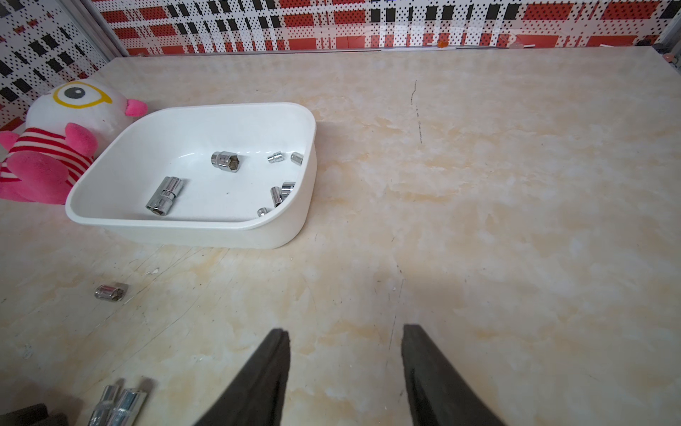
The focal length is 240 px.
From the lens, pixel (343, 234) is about 25.9cm away.
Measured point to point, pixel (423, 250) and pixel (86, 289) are 36.1cm apart.
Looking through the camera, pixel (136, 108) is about 37.6cm away.
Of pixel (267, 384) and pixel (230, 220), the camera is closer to pixel (267, 384).
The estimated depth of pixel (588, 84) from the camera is 35.4cm.
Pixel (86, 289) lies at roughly 25.7cm from the camera.
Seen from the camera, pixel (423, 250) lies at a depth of 24.1cm.
